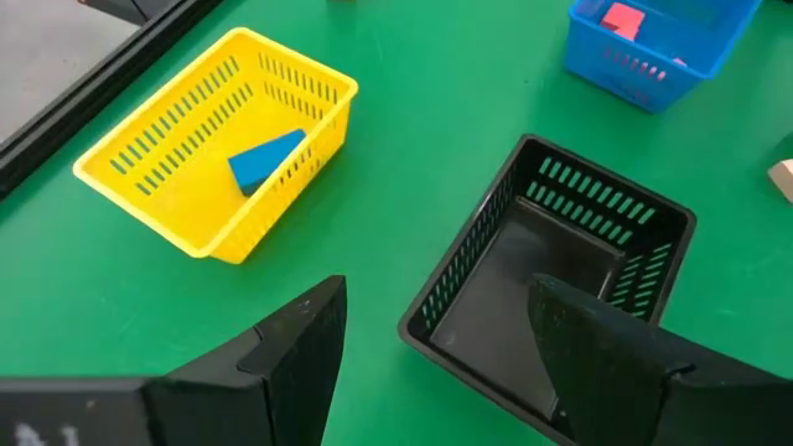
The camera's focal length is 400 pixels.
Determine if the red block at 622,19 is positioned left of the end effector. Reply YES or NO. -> NO.
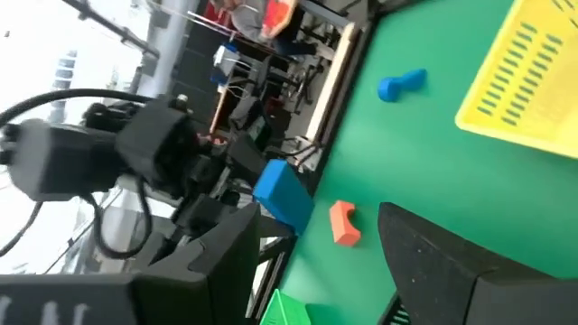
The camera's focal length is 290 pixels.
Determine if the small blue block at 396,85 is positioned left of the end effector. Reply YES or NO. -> NO.
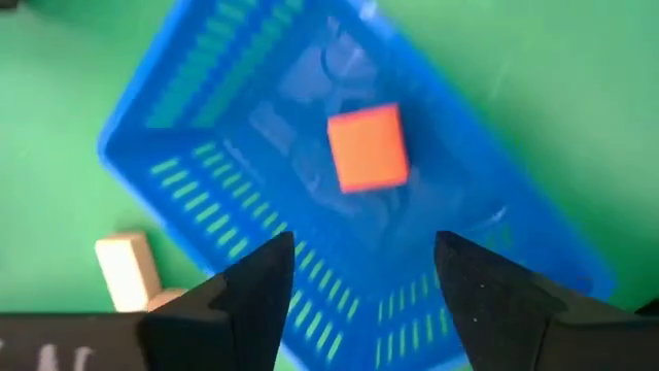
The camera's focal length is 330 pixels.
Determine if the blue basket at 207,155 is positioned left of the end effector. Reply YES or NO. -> YES.
